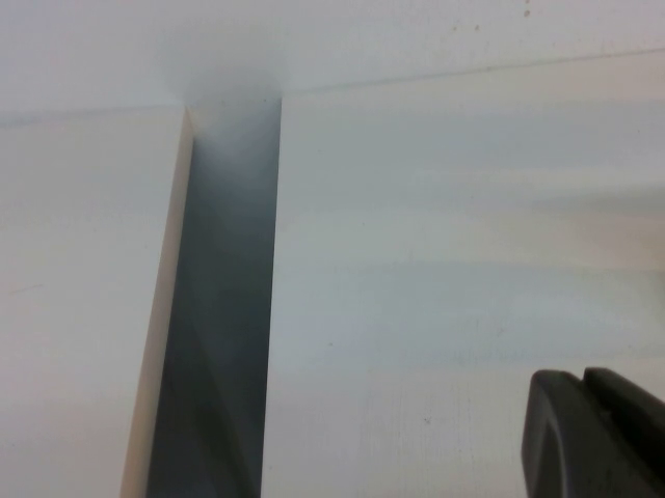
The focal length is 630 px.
Is it pixel (375,423) or pixel (25,258) that's farther from the camera?
pixel (25,258)

How far away from the viewer does pixel (642,72) sit in cm? Roughly is fine. Digits only.
56

How far does pixel (25,258) sit from pixel (236,119) in cm? Roughly is fine. Digits only.
27

Estimate depth: pixel (291,188). (in cm) Roughly is fine. Digits only.
48

Relative to the camera, is pixel (327,383) farther off than pixel (236,119)? True or false?
False.

camera to pixel (85,32) distance pls
(in cm) Roughly is fine. Digits only.
59

